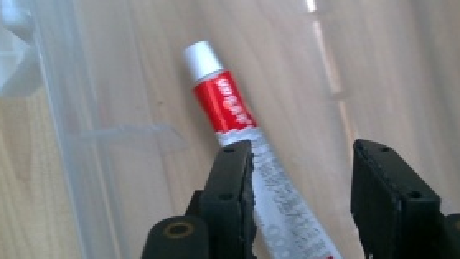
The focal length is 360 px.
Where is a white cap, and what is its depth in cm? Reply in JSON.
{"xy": [205, 65], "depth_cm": 17.2}
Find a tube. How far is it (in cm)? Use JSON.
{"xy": [305, 258], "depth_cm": 17.4}
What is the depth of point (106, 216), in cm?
17.5
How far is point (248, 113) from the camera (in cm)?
17.5
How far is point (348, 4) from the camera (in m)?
0.200
